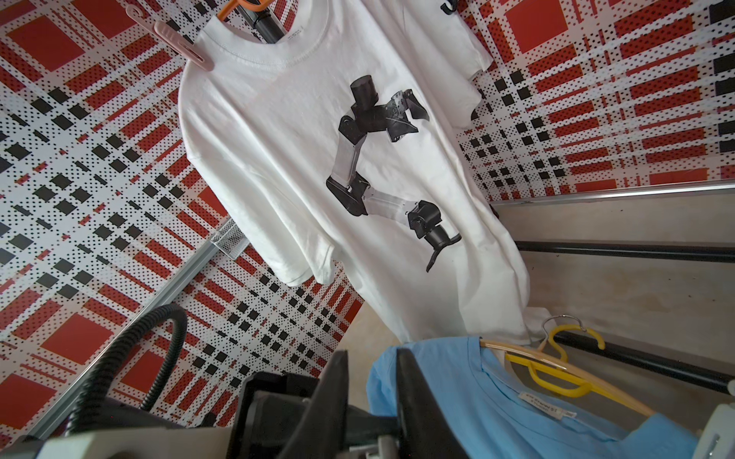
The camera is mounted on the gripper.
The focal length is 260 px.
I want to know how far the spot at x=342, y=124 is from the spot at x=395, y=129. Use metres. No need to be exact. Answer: About 0.09 metres
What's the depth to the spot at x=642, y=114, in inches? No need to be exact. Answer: About 17 inches
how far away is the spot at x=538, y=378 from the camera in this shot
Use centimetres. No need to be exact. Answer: About 31 centimetres
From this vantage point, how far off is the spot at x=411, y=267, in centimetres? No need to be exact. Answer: About 45 centimetres
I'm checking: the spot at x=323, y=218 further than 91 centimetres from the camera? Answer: No
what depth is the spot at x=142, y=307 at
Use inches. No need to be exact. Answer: About 22 inches
